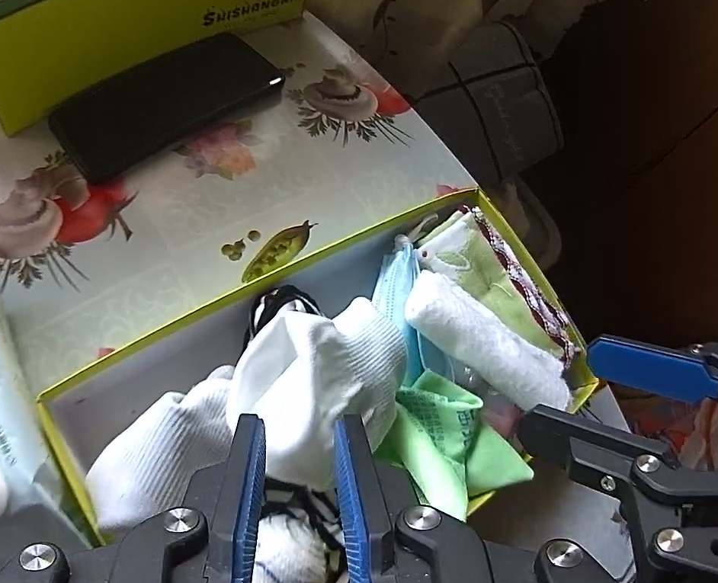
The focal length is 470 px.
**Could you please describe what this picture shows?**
Black and blue gripper jaws are over an open, yellow-edged box holding white ribbed fabric items, a rolled white cloth and other soft items, on a table with a vegetable-patterned covering and a dark, flat, phone-like object.

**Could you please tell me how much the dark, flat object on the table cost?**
Sorry, the photo can't tell me.

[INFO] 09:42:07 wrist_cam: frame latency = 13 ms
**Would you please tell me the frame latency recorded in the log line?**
The recorded frame latency is 13 ms.

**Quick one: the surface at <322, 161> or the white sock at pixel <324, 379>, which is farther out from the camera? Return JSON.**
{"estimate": "surface at <322, 161>"}

